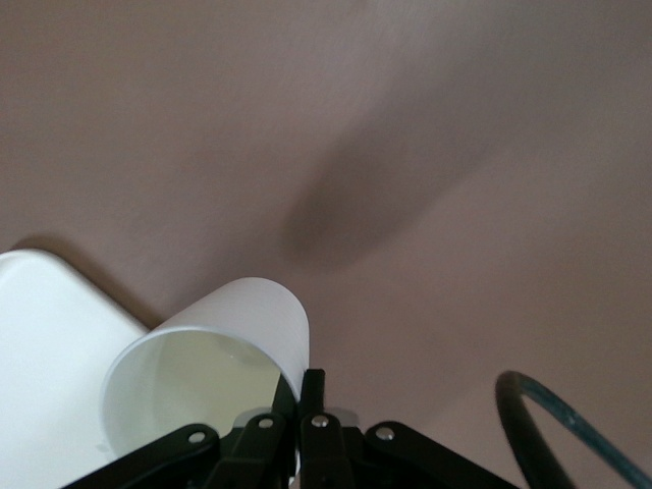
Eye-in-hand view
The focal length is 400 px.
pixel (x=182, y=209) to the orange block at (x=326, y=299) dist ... No orange block in this image.
